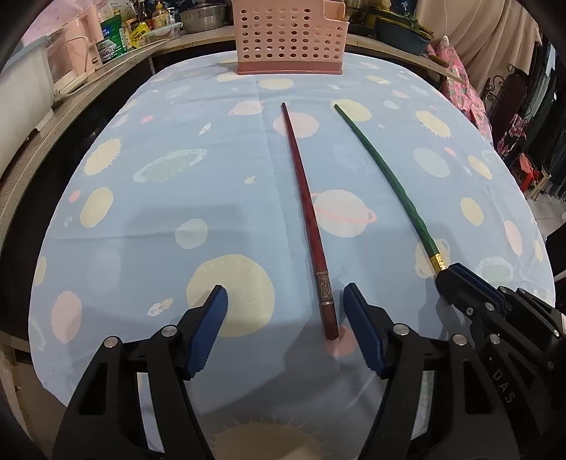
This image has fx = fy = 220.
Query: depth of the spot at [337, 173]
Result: 0.172 m
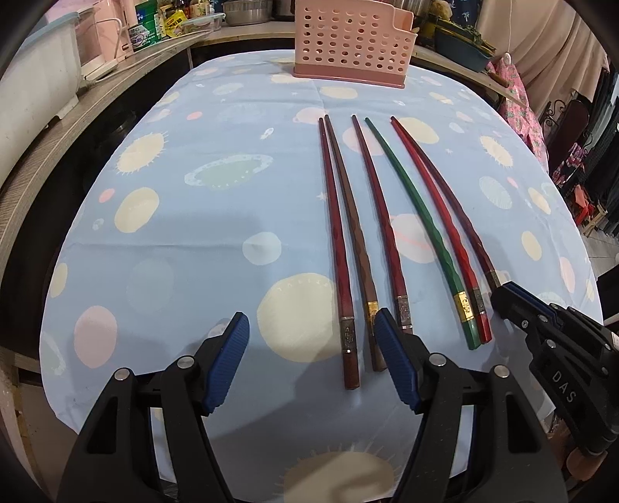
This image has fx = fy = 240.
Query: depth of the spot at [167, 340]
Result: 0.114 m
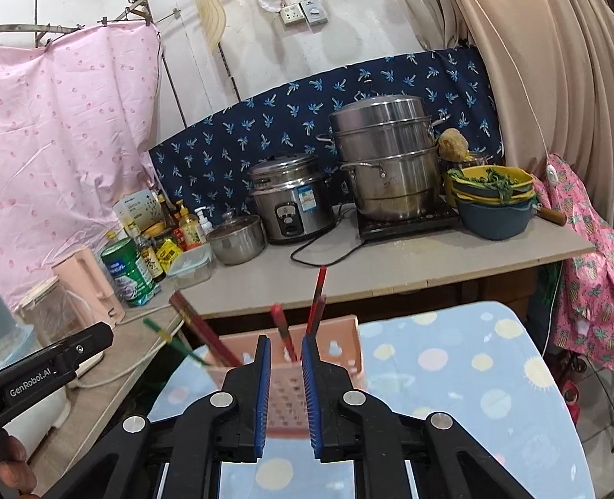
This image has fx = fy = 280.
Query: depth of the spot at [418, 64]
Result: 0.832 m
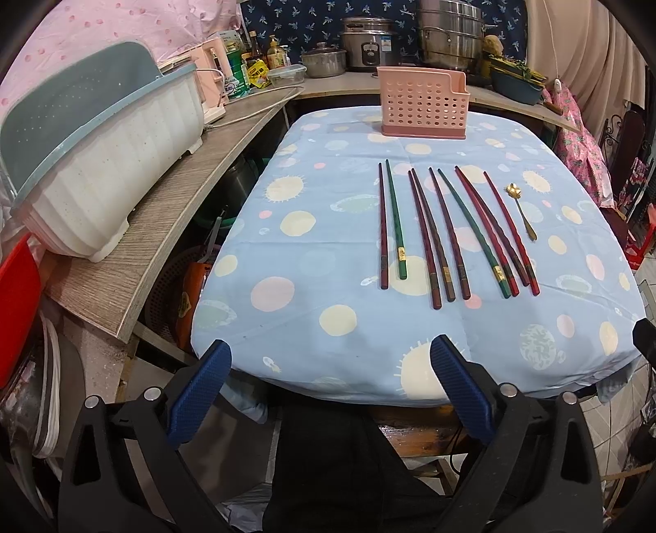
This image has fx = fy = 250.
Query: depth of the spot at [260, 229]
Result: 0.336 m
